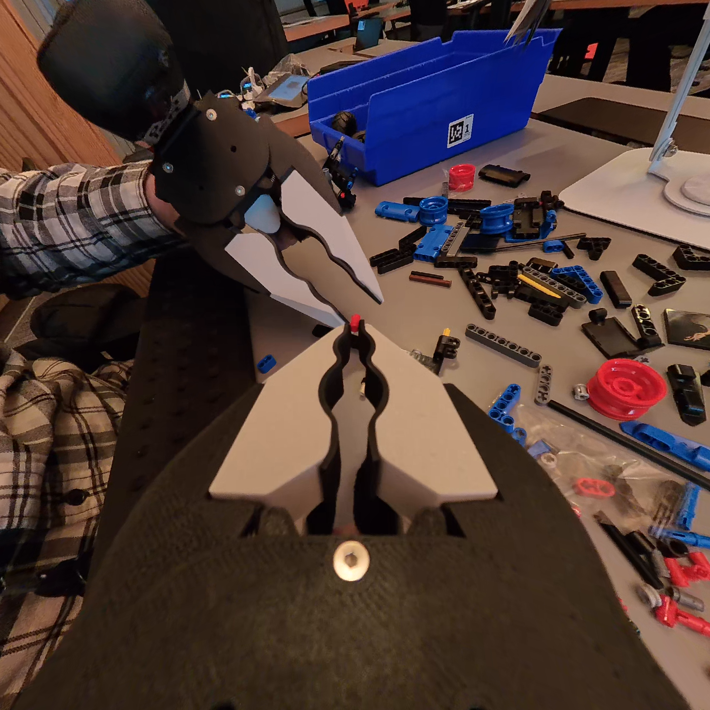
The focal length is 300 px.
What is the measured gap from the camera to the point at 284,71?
792mm

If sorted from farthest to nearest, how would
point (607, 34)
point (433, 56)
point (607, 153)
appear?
point (607, 34)
point (433, 56)
point (607, 153)

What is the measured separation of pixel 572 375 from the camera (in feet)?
0.65

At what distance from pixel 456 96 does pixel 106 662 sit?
1.720ft

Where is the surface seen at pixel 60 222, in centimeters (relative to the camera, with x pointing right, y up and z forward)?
(-26.9, 12.1, 27.1)

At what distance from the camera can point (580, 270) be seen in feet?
0.80

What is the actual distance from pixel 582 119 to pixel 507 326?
448 mm

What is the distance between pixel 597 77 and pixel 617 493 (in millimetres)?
2747

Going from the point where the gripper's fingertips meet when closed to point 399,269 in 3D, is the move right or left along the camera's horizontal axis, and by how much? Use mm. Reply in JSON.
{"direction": "right", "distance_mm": 44}

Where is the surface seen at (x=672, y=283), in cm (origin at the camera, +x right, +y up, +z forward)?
(23.7, 5.3, 22.2)

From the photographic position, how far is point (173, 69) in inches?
4.67

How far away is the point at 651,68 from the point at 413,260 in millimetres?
2406

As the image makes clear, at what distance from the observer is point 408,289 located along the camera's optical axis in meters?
0.28

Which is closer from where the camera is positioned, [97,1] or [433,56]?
[97,1]

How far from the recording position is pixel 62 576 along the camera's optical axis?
16.5 centimetres

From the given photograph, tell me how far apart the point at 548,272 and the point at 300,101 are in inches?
27.56

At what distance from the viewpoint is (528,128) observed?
0.46 m

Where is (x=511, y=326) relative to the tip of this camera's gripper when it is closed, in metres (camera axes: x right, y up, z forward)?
(0.121, 0.007, 0.078)

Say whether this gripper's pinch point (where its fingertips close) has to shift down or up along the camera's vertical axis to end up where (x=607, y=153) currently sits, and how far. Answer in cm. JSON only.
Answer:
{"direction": "up", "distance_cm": 23.6}

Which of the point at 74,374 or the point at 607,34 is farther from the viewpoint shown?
the point at 607,34

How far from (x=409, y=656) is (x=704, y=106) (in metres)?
0.70

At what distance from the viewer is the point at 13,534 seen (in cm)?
16.3

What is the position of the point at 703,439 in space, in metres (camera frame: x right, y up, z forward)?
(0.188, -0.046, 0.161)

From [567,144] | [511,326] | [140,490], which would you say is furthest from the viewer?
[567,144]

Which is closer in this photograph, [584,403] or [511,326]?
[584,403]

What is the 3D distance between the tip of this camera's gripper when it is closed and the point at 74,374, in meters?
0.27

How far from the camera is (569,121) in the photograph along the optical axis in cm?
44.7
